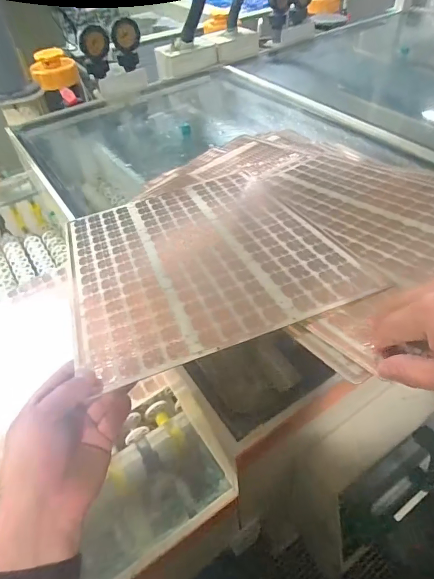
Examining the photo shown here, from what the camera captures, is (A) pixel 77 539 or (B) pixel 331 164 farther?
(B) pixel 331 164

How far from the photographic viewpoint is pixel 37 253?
0.886m

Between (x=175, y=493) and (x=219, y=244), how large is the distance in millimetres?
342

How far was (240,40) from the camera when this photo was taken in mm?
1101

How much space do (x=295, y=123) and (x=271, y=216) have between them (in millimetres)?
419

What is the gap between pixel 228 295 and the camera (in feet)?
1.414

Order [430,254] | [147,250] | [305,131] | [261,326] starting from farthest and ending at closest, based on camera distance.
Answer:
[305,131] > [147,250] > [430,254] > [261,326]

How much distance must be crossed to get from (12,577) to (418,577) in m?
0.634

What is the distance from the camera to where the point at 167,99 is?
1.076m

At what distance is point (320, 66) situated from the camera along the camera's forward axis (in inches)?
42.84

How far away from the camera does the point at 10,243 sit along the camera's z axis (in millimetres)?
915

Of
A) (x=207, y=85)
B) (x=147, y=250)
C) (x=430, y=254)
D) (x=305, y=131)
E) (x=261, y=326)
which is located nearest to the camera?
(x=261, y=326)

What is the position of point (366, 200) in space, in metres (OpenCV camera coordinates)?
(0.214, -0.127, 0.547)

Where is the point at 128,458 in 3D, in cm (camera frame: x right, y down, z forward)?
(-11.6, 22.2, 50.3)

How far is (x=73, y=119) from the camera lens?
941 mm

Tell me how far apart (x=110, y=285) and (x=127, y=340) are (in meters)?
0.106

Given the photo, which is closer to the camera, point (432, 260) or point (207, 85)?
point (432, 260)

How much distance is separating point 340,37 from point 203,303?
124.6 centimetres

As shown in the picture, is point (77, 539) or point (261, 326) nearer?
point (77, 539)

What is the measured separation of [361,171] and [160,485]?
55.6 cm

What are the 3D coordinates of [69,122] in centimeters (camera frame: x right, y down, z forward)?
(-36.1, -40.8, 94.0)

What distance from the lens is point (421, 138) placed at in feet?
2.856

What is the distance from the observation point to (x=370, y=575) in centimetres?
63.9
